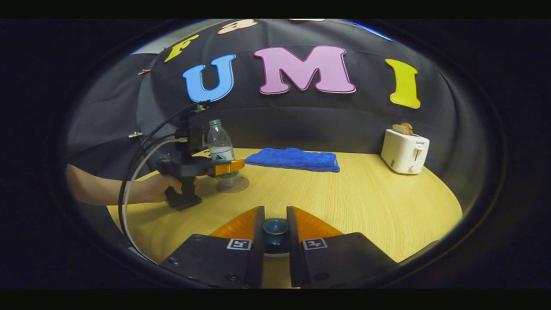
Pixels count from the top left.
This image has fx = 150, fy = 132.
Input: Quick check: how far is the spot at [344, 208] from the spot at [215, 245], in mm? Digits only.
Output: 301
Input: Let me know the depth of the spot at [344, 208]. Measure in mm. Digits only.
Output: 277
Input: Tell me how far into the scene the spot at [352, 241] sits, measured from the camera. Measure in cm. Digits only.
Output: 6.1
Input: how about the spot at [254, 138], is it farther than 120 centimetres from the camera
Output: no
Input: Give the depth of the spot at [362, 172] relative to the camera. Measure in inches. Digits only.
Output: 17.0
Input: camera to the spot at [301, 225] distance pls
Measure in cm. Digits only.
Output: 9.8
